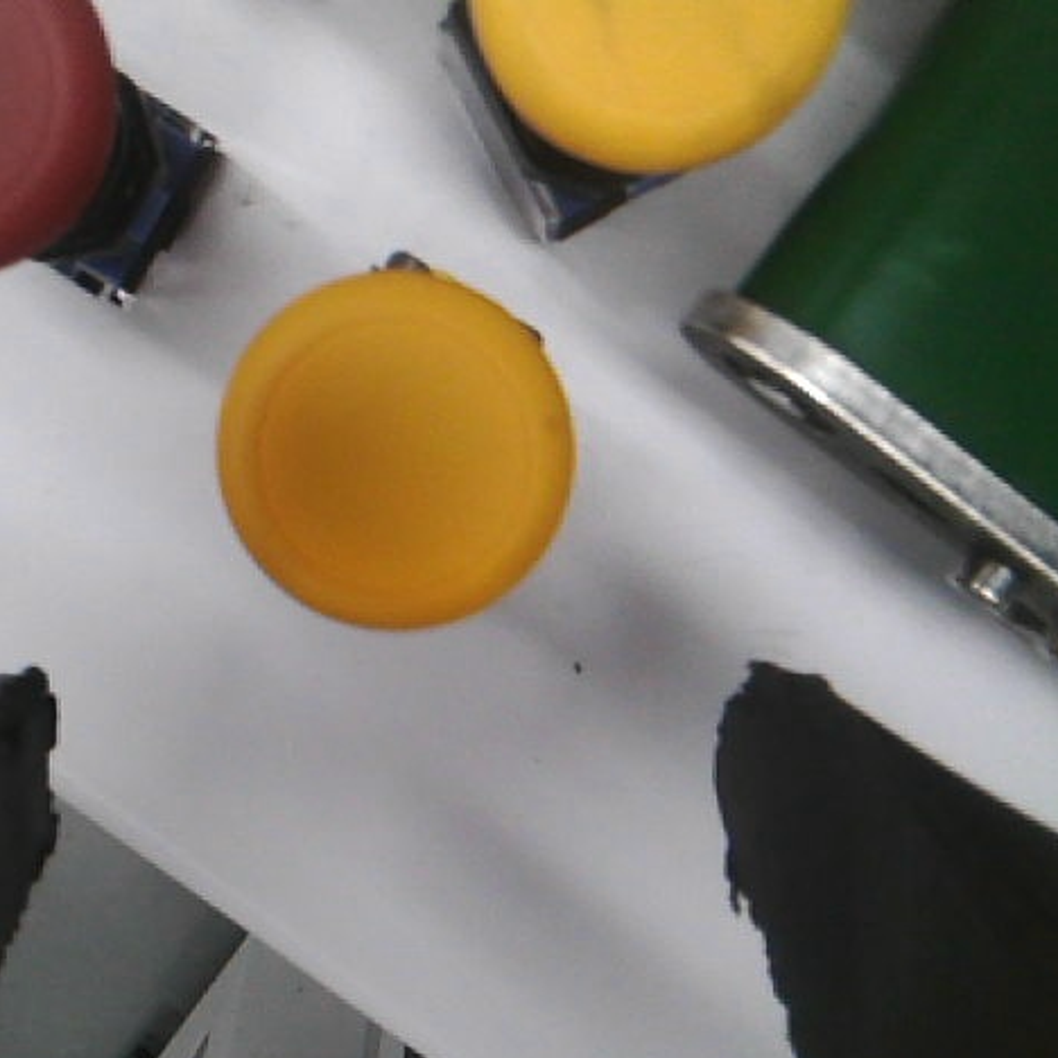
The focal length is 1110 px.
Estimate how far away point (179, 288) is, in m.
0.190
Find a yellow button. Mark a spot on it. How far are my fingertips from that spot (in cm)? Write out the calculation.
Where the fingertips would meet: at (391, 813), depth ≈ 11.6 cm
Yellow button: at (396, 439), depth ≈ 11.5 cm
Ahead = object depth − fingertip depth = 11.5 − 11.6 = -0.1 cm
Right of the fingertips ≈ 0.1 cm
Down from the fingertips ≈ -3.9 cm
Straight-line distance = √(ahead² + right² + down²) = √((-0.1)² + 0.1² + (-3.9)²) = 3.9 cm
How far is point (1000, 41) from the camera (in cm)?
11.8
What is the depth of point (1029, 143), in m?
0.117
